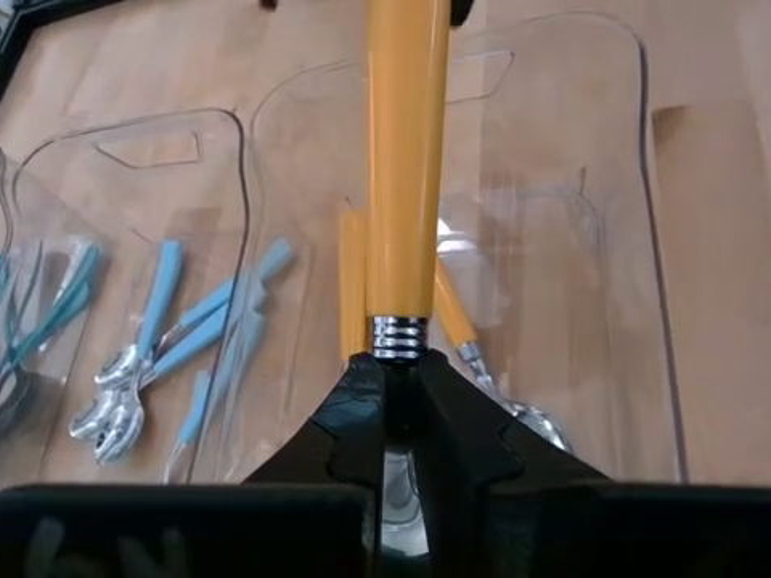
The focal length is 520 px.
the metal ferrule grasp width (centimeters) = 1.1
the metal ferrule z distance from camera (centimeters) = 10.6
